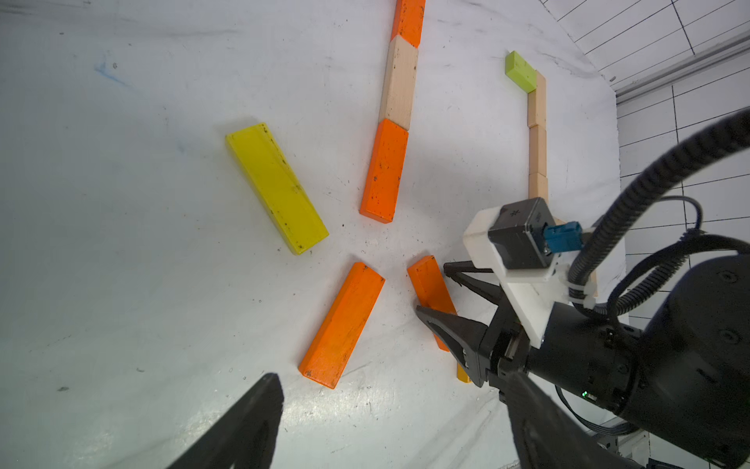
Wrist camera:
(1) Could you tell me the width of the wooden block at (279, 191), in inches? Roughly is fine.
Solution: approx. 1in
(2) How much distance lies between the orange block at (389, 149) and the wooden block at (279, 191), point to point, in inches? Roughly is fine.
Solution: approx. 4in
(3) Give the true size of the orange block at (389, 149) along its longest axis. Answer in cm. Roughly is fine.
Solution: approx. 9cm
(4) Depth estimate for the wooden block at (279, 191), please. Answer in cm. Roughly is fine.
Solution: approx. 19cm
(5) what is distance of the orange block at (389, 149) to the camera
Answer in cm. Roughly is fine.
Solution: approx. 25cm
